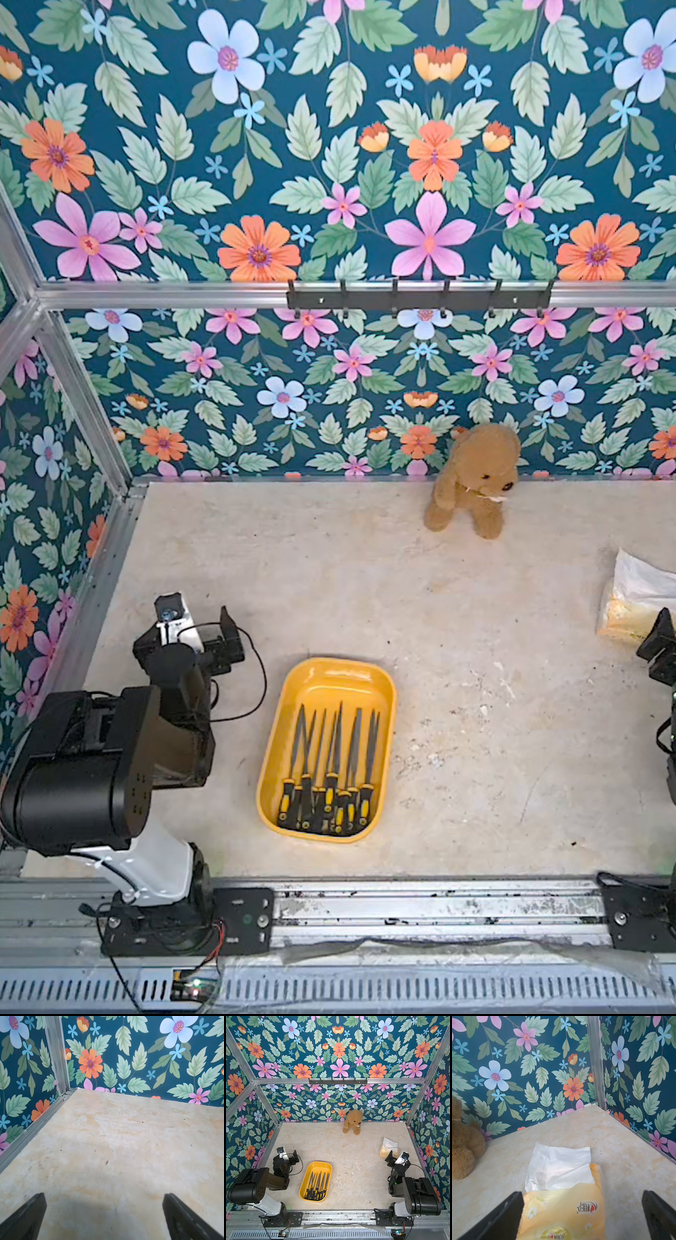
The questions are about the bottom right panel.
Input: In the wrist camera image, what side-to-side and up-down translation aligns the tool tip with the yellow tissue pack seen at column 559, row 1217? Answer in cm. Count right and up as positive.
Output: -2.6, -7.0
Input: How deep is the yellow tissue pack seen at column 559, row 1217 relative to the fingertips, in the gripper's pointing direction? Answer in cm.
Output: 2.9
